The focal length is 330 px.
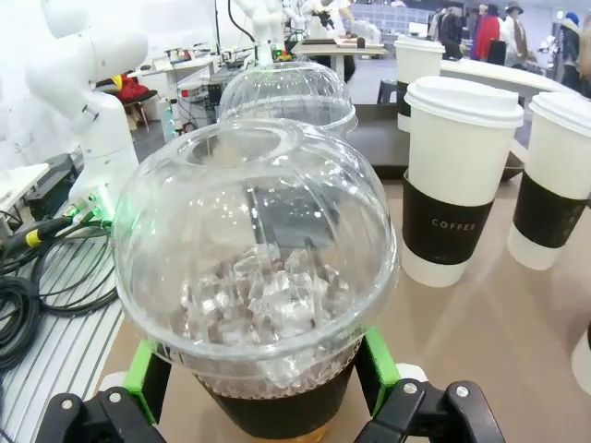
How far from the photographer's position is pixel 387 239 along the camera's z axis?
0.340 feet

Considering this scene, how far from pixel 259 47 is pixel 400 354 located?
7.326ft

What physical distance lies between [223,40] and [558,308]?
2592 millimetres

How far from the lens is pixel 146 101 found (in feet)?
10.96

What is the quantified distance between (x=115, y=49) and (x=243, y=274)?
0.61 meters

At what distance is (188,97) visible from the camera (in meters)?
2.53

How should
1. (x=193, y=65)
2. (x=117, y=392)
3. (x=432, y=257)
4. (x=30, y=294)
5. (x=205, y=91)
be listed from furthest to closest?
(x=205, y=91) > (x=193, y=65) > (x=30, y=294) > (x=432, y=257) > (x=117, y=392)

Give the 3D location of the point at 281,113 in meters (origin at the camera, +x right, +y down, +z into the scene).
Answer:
(-0.009, -0.068, 0.187)

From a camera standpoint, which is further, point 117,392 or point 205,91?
point 205,91

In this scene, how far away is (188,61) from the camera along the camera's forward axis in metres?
1.97

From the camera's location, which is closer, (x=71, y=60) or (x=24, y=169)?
(x=71, y=60)

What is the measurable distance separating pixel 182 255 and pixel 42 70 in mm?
580

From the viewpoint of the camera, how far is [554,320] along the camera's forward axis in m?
0.23

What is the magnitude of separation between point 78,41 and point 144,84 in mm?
3327

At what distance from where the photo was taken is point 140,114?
11.401 ft

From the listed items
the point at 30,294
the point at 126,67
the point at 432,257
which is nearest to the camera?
the point at 432,257

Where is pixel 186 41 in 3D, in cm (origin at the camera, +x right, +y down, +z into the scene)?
(-74.1, -127.2, 192.7)

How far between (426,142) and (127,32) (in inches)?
23.18

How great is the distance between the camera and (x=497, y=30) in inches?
154.86

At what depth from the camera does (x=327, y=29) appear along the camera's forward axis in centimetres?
216.2

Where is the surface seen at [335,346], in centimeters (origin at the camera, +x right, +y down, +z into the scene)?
(1.2, 3.6, 9.7)

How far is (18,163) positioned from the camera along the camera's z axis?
212.3 centimetres

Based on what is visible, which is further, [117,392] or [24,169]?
[24,169]
